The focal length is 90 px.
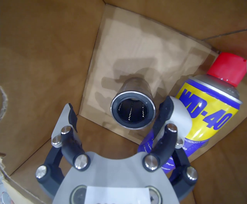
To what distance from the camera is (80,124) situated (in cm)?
19.4

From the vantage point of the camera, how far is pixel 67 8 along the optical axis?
0.076m

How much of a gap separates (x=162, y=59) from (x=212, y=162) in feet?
0.694

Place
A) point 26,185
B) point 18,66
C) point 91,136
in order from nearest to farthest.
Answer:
point 18,66
point 26,185
point 91,136

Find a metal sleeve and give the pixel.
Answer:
[133,113]

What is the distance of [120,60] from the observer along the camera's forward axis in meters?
0.147

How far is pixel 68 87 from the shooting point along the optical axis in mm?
137

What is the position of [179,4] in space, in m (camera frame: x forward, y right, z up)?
(0.066, 0.050, 0.076)

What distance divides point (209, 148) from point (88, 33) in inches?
11.75

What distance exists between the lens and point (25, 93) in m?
0.078

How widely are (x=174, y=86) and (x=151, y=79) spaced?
0.037 meters

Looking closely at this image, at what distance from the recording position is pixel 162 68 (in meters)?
0.137

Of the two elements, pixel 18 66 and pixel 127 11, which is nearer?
pixel 18 66

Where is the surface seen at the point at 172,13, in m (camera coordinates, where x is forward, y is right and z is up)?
(0.082, 0.053, 0.084)

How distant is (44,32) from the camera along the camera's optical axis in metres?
0.069

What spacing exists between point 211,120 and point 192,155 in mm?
171

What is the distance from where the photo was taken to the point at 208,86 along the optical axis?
7.6 cm

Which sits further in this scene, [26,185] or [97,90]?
[97,90]
